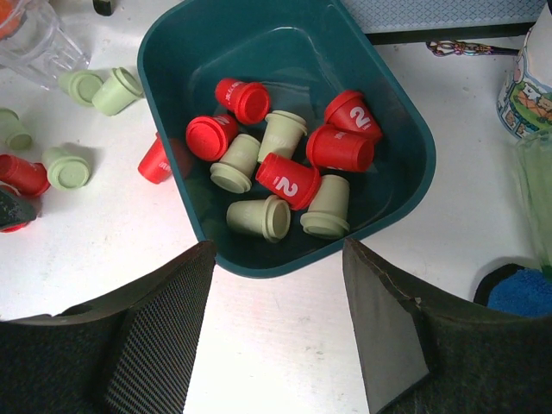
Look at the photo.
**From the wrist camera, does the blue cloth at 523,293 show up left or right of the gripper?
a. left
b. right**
b

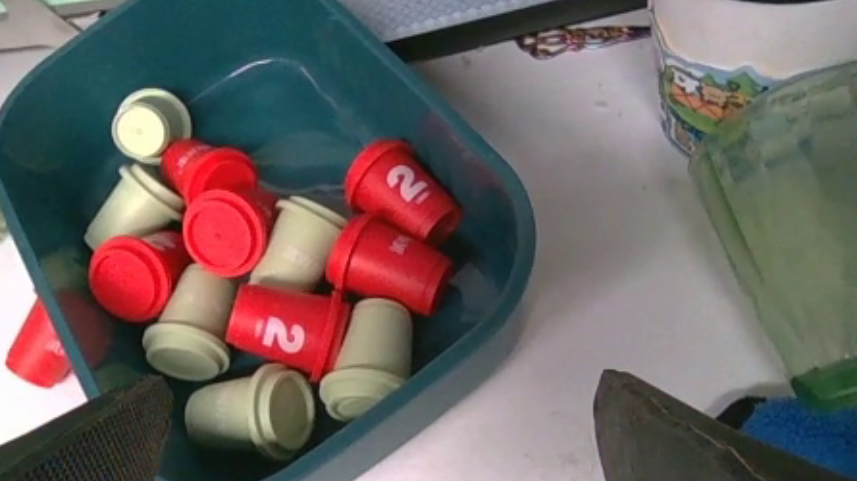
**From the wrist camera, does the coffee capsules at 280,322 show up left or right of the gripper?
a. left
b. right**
a

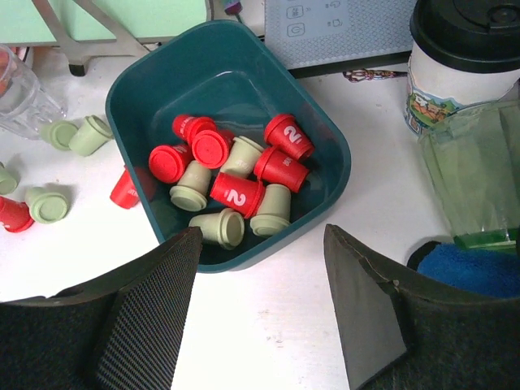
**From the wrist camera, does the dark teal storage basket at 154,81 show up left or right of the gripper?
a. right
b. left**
b

